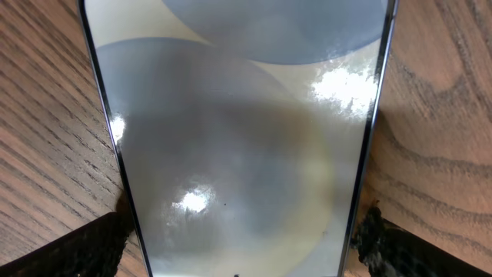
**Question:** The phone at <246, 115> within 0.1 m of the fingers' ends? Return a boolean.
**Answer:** True

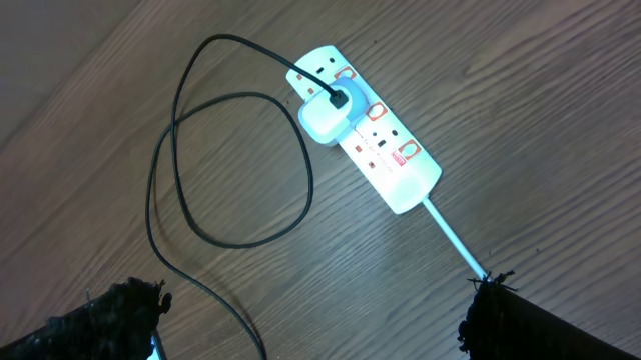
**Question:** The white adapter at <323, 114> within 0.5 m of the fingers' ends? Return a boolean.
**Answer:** True

